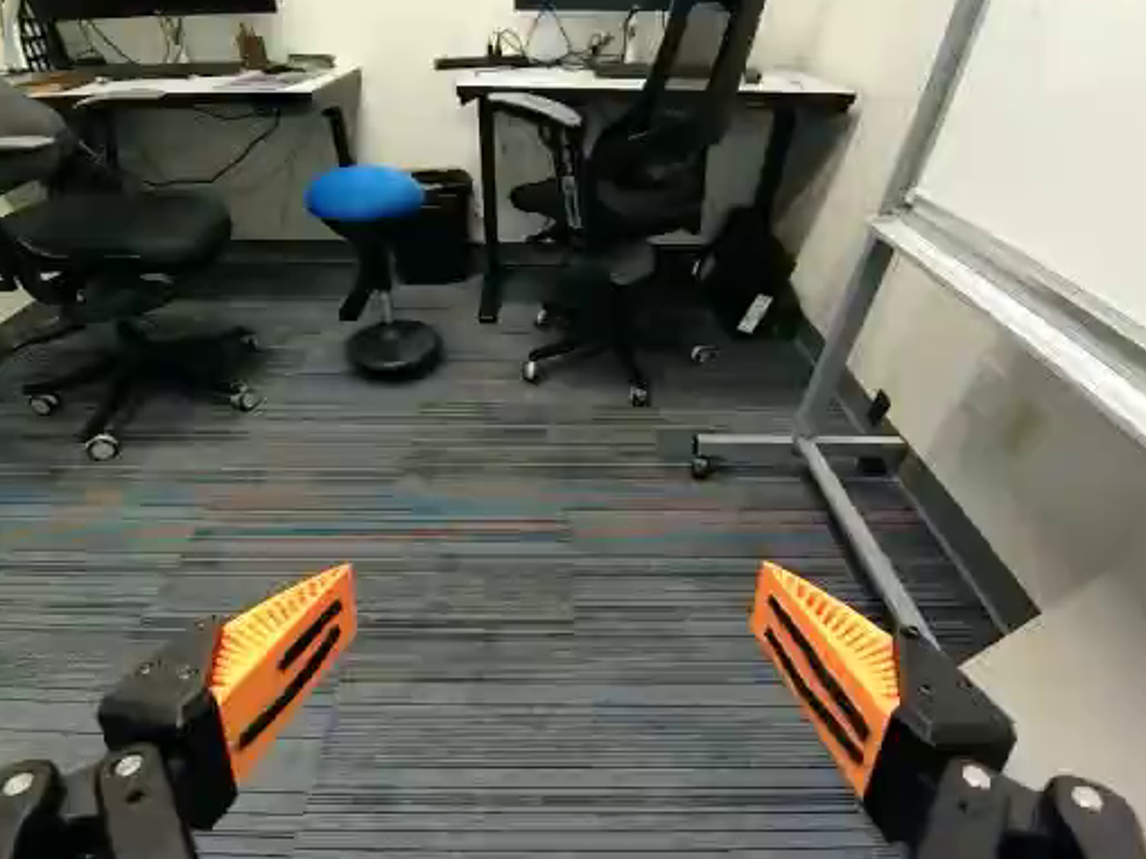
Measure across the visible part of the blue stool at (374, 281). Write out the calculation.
Physical size: about 59.7 cm
Endpoints: (361, 167), (386, 375)
Size in pixels = sqrt((386 - 361)^2 + (375 - 167)^2) = 209 px
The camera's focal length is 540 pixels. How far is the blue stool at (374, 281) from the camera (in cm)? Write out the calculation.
Distance from the camera = focal length * physical size / size in pixels = 540 * 59.7 / 209 = 154.2 cm
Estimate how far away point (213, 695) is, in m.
0.118
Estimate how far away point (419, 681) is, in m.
1.032
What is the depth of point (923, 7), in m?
1.372
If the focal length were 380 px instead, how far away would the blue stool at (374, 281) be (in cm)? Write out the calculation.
Distance from the camera = focal length * physical size / size in pixels = 380 * 59.7 / 209 = 108.5 cm
